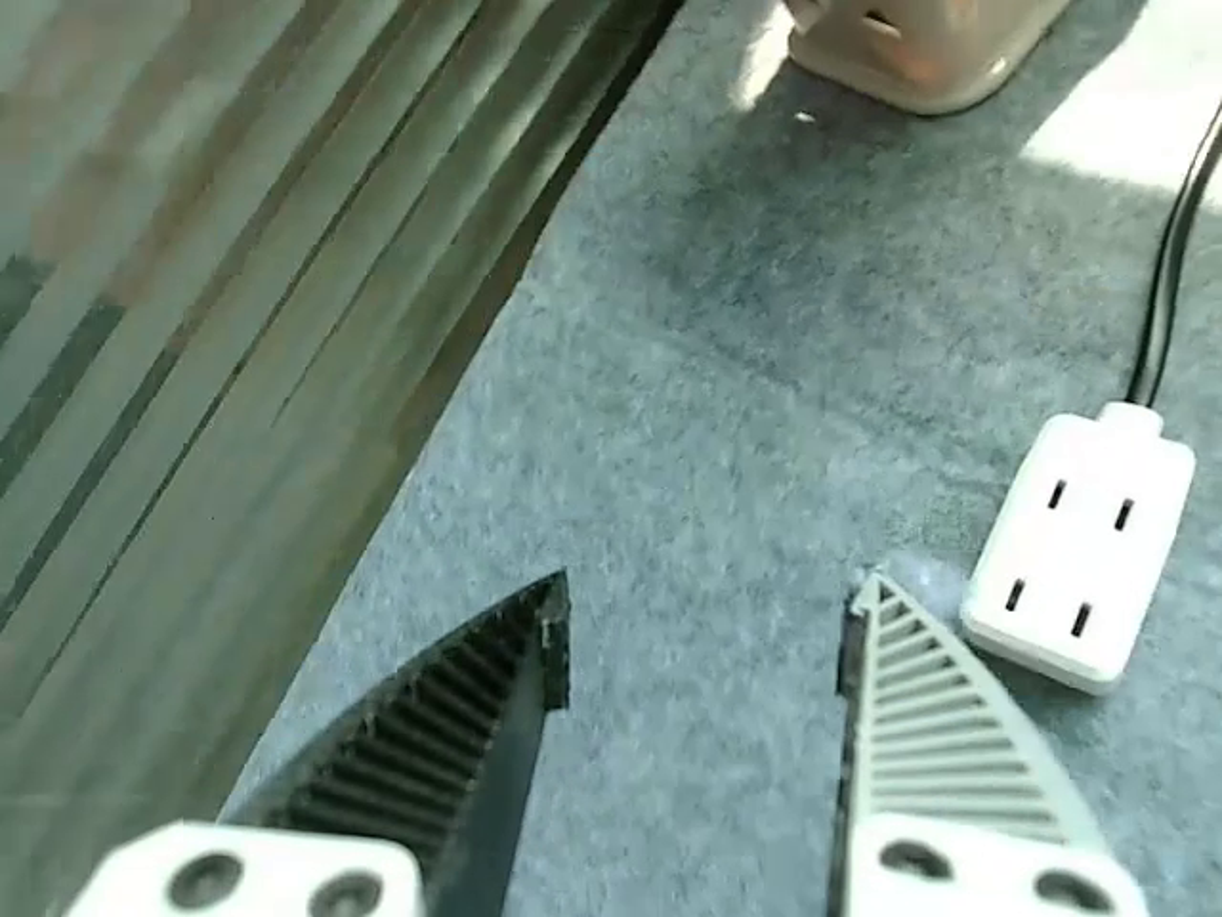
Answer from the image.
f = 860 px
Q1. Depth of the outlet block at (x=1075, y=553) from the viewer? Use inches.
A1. approximately 6.7 inches

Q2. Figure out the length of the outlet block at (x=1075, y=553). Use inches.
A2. approximately 2.3 inches

